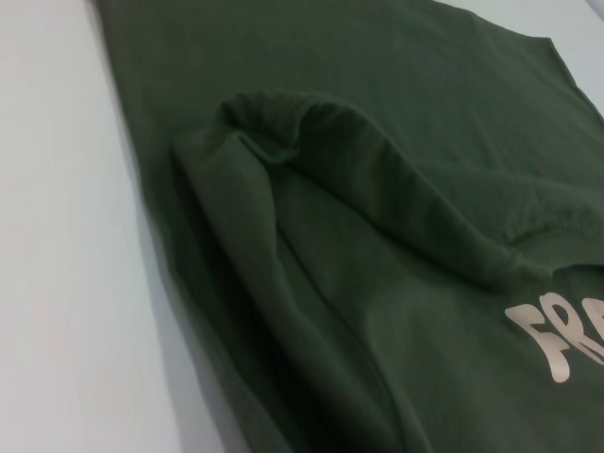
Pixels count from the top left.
- What's the depth to the shirt located at [396, 284] (cm)? Just the number.
= 26.7
- Can you measure the shirt located at [396, 284] to pixel [443, 273] (cm)? Just the number.
= 4.2
- What's the as-the-crow-flies distance from pixel [346, 307] to pixel [446, 24] (cm)? Just the number.
= 35.7
- how far between pixel [18, 419] and pixel [499, 93]
In cm, please. Just the number.
= 42.9
